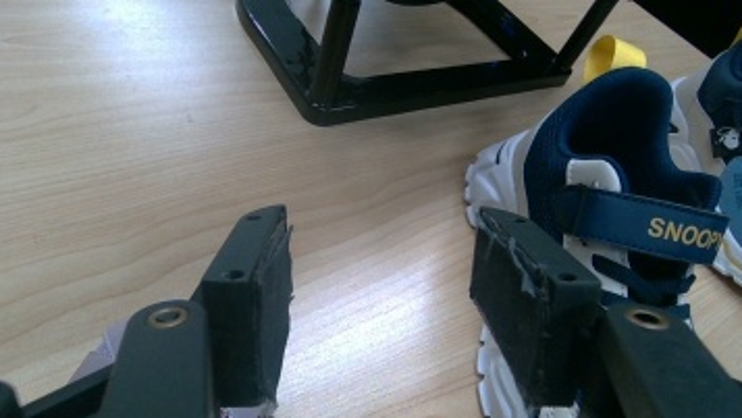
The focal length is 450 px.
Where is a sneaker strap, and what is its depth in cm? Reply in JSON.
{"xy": [657, 227], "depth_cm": 16.7}
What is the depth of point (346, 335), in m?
0.210
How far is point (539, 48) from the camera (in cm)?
40.7
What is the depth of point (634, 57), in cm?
22.2
